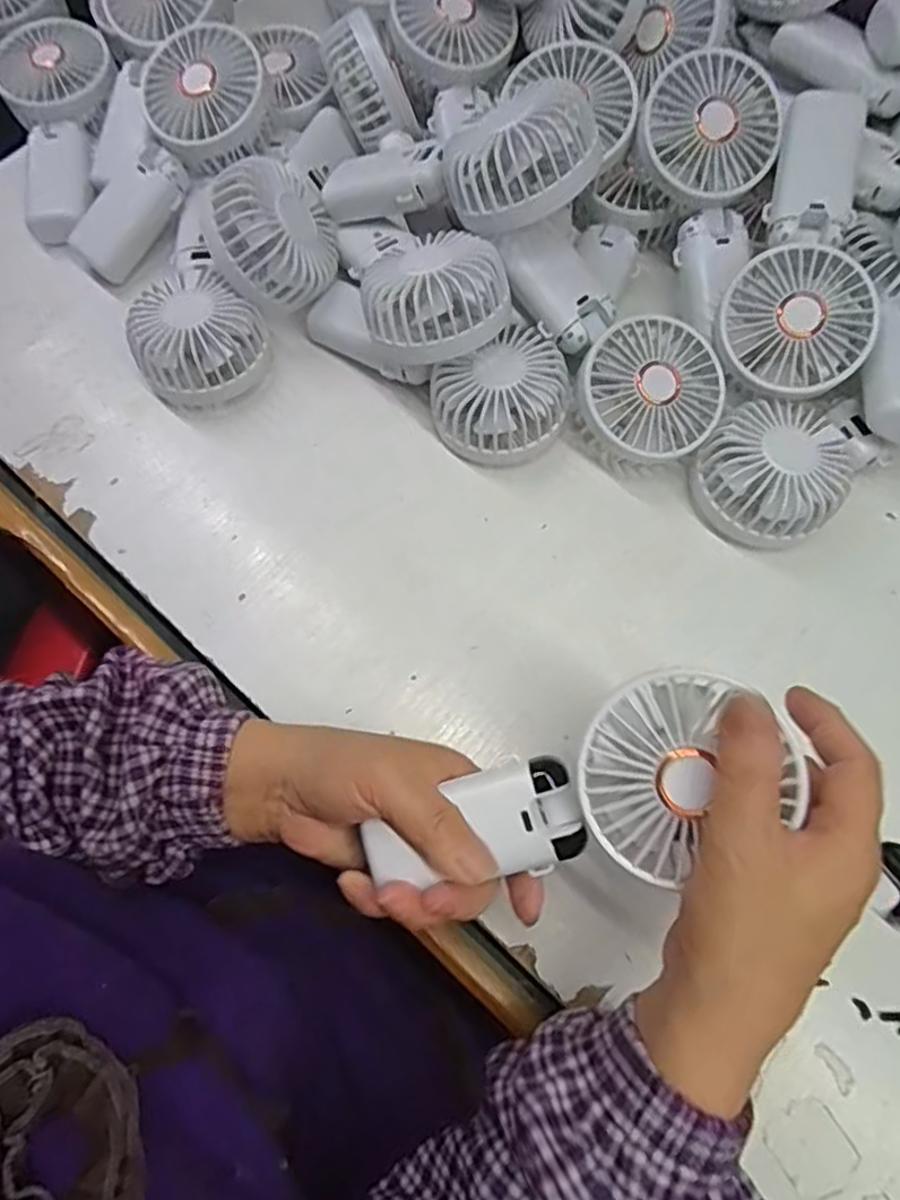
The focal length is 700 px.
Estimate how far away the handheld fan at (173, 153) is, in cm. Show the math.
Opposite edges: (257, 51), (68, 243)
Real span ≈ 18.9 cm
Apparent span = √((257 - 68)² + (243 - 51)²) = 269 px
Distance = focal length × real span / apparent span = 700 × 18.9 / 269 = 49.2 cm
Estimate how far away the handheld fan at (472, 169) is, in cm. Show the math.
Opposite edges: (334, 222), (594, 115)
Real span ≈ 16.9 cm
Apparent span = √((594 - 334)² + (222 - 115)²) = 281 px
Distance = focal length × real span / apparent span = 700 × 16.9 / 281 = 42.1 cm
